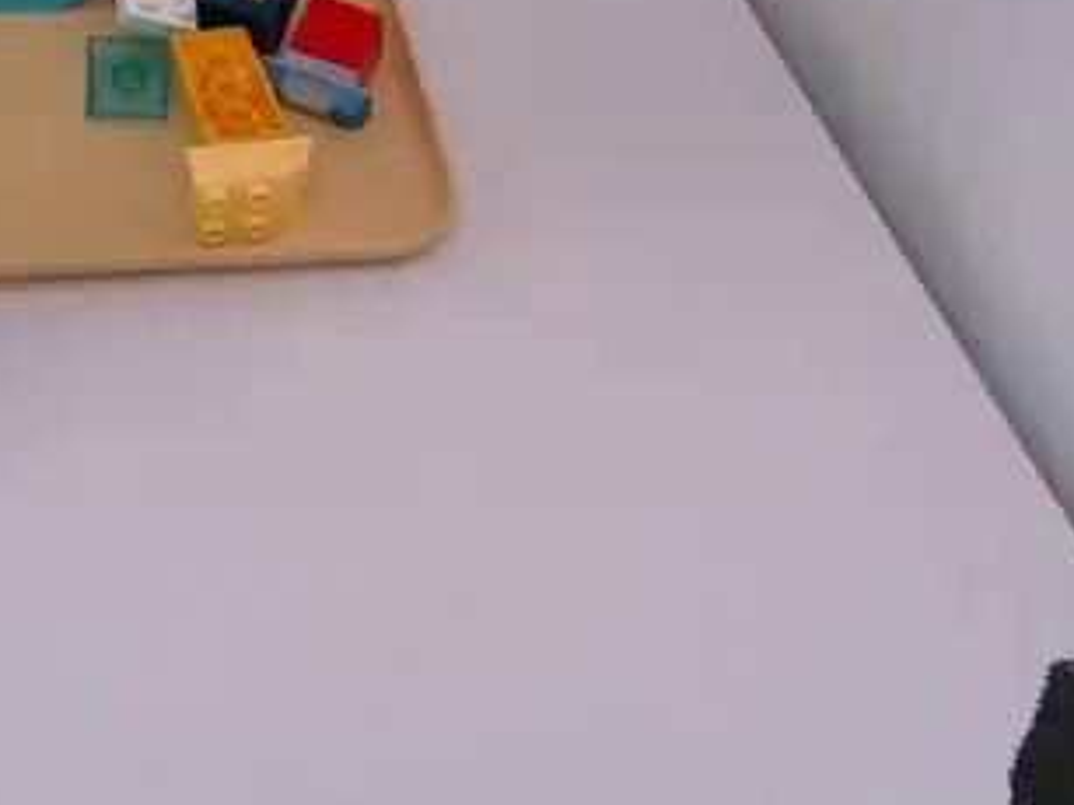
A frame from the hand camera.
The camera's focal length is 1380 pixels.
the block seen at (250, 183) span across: 4.1 cm.
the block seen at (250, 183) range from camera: 50.0 cm.
